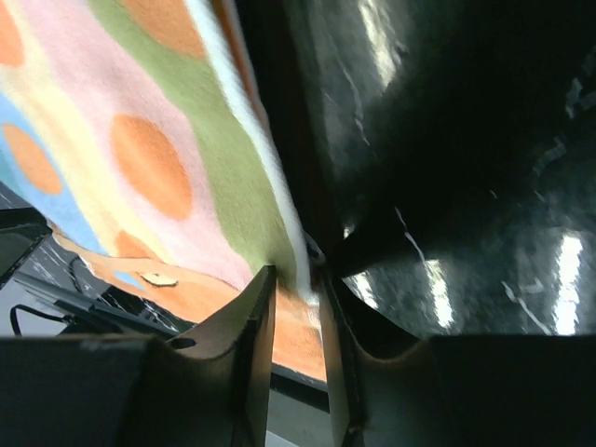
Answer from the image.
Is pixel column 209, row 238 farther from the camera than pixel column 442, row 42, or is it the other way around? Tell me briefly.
It's pixel column 209, row 238.
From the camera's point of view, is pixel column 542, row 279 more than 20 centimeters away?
No
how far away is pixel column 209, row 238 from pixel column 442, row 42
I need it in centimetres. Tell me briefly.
roughly 12.1 centimeters
